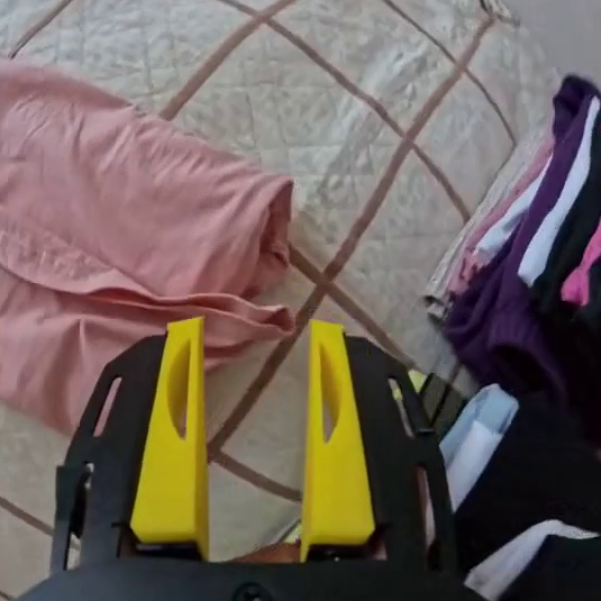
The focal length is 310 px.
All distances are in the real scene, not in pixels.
**Question:** For the log: distance between the point at [352, 433] and the point at [324, 454]? Spell it out.
**Answer:** One centimetre

**Question:** Relative to the camera, is the point at [474, 489] farther off than the point at [352, 433]? (Y/N)
**Answer:** Y

**Question:** From where this photo was taken, how far away is the point at [324, 454]? Spell it out.
**Answer:** Seven centimetres

**Question:** Need depth of the point at [389, 181] from the camera. Spell it out.
**Answer:** Thirty centimetres

**Question:** Depth of the point at [393, 175] from the viewer? Spell it out.
**Answer:** Thirty centimetres

**Question:** Please determine how far apart the point at [280, 302] and the point at [393, 175] are. Spell it out.
**Answer:** Seventeen centimetres

**Question:** Guess how far the point at [280, 302] is from the lens. Spell it out.
**Answer:** Twenty-six centimetres

**Question:** What is the depth value of the point at [378, 273]? Spell it out.
**Answer:** Twenty-nine centimetres

